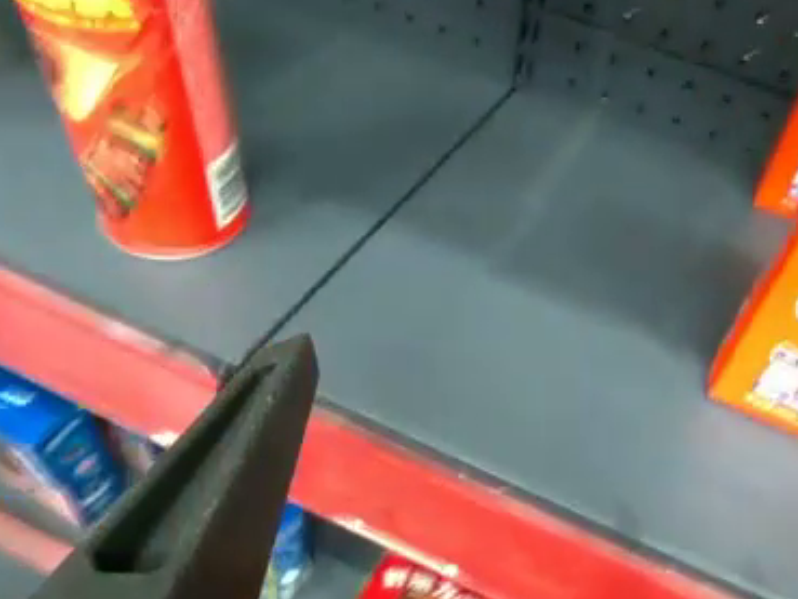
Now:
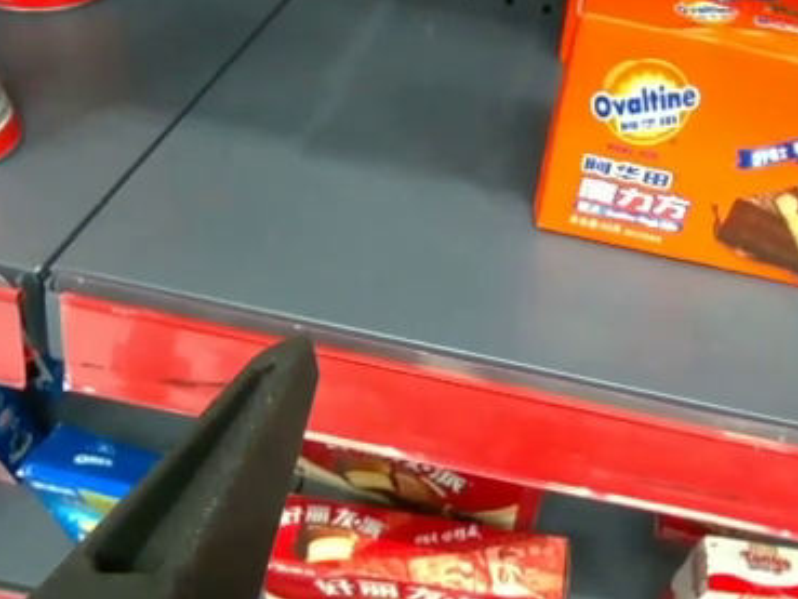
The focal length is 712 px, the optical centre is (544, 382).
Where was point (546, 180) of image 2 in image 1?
[728, 358]
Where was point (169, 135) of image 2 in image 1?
[372, 237]
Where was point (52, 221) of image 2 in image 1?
[259, 315]
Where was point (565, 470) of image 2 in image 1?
out of view
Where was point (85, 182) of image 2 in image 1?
[293, 278]
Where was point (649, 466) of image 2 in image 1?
out of view
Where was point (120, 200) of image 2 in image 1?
[320, 301]
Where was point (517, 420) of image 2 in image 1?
out of view
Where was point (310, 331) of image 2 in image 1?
[469, 476]
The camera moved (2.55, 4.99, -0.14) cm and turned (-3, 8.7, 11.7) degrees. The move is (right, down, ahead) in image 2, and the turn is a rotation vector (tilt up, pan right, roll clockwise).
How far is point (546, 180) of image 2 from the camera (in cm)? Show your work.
Match in image 1: (728, 358)
Lens distortion: small
Without the rotation = (728, 358) rotated by (3, -8.7, -11.7) degrees = (605, 297)
Shift in y = 297 − 180 = 117 px
Pixels from centre = 297 − 382 = -85 px
Depth = (focal length × move down − pixels from centre × move ahead) ÷ shift = (712 × 4.99 − (-85) × (-0.14)) ÷ 117 = (3552.88 − 11.9) ÷ 117 = 3540.98 ÷ 117 = 30.3 cm
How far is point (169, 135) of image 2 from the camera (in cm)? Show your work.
Match in image 1: (372, 237)
Lens distortion: small
Without the rotation = (372, 237) rotated by (3, -8.7, -11.7) degrees = (218, 241)
Shift in y = 241 − 135 = 106 px
Pixels from centre = 241 − 382 = -141 px
Depth = (focal length × move down − pixels from centre × move ahead) ÷ shift = (712 × 4.99 − (-141) × (-0.14)) ÷ 106 = (3552.88 − 19.74) ÷ 106 = 3533.14 ÷ 106 = 33.3 cm
